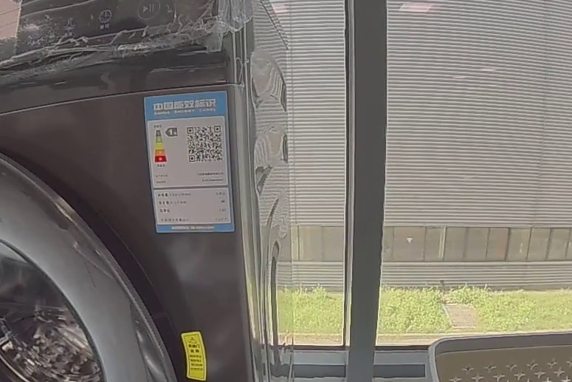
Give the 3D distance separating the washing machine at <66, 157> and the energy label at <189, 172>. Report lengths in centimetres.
11.4 cm

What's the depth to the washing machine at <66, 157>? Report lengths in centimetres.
29.5 cm

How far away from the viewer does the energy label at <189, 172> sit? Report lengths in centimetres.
29.4 cm

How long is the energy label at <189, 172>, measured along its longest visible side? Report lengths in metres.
0.109 m

